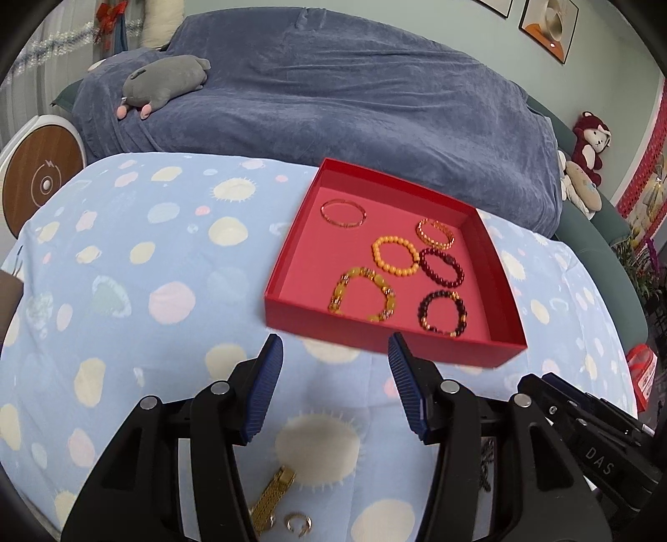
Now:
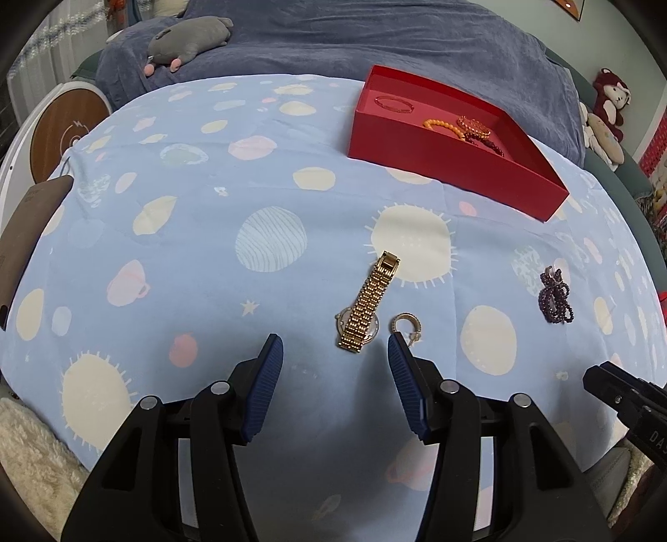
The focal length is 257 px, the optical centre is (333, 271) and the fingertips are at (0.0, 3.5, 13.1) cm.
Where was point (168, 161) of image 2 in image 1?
[97, 304]
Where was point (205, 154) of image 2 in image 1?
[129, 303]
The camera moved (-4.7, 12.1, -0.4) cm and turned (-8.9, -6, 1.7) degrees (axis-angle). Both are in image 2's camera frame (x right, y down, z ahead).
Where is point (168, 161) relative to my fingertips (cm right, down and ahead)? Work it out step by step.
Same point in image 1: (97, 304)
Lens distortion: too large to triangulate
Estimated depth ≈ 20.4 cm
Right of the camera ≈ -16.8 cm
Down from the camera ≈ -11.1 cm
Offset = (right, down, depth) − fingertips = (-16.8, -11.1, 20.4) − (0.0, 3.5, 13.1) = (-16.8, -14.6, 7.3) cm
Would the fingertips close on that exact spot? no
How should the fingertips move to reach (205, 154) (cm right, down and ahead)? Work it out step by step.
Same point in image 1: (129, 303)
Lens distortion: too large to triangulate
Estimated depth ≈ 21.2 cm
Right of the camera ≈ -12.7 cm
Down from the camera ≈ -11.5 cm
Offset = (right, down, depth) − fingertips = (-12.7, -11.5, 21.2) − (0.0, 3.5, 13.1) = (-12.7, -15.0, 8.1) cm
Would the fingertips close on that exact spot? no
